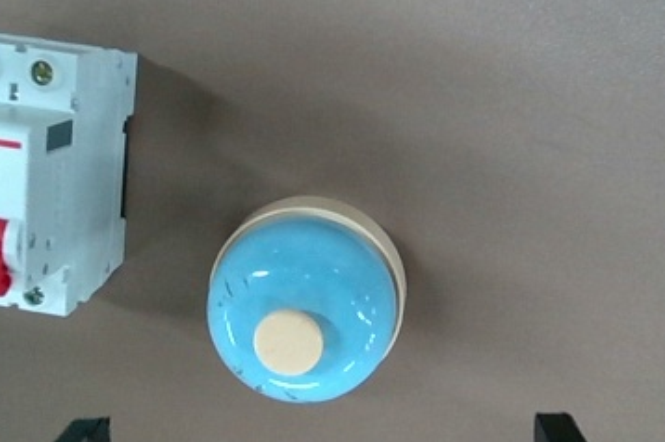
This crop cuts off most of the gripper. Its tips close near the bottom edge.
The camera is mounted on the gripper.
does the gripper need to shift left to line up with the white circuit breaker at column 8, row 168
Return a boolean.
True

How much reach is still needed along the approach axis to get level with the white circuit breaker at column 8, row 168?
2 cm

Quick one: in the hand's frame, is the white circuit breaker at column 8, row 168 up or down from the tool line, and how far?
6 cm up

